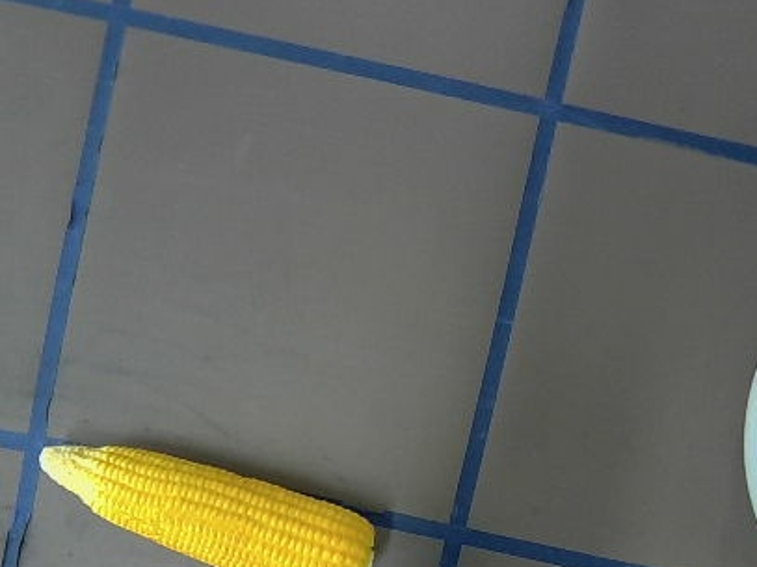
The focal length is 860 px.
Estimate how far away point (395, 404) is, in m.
0.479
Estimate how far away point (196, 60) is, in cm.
46.8
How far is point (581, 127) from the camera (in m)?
0.468
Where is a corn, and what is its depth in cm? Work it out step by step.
Pixel: (298, 543)
Opposite edges: (191, 554), (219, 469)
Size in pixels = sqrt((219 - 191)^2 + (554 - 469)^2) = 89 px
True size ≈ 4.6 cm
Distance = focal length * true size / size in pixels = 860 * 4.6 / 89 = 44.4 cm
